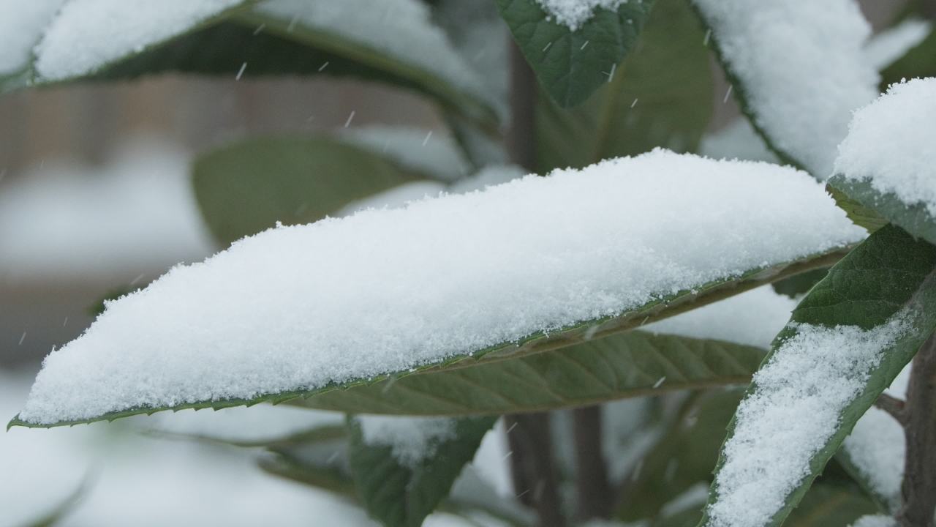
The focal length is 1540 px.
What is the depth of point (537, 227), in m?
0.272
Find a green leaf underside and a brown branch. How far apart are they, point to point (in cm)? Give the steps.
Green leaf underside: at (518, 346), depth ≈ 26.7 cm
Brown branch: at (591, 466), depth ≈ 45.3 cm
Difference across the image ≈ 5.3 cm
Depth difference = 45.3 − 26.7 = 18.6 cm
Straight-line distance = √(difference across the image² + depth difference²) = √(5.3² + 18.6²) = 19.3 cm
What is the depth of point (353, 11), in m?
0.421
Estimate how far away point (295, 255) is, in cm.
26.8
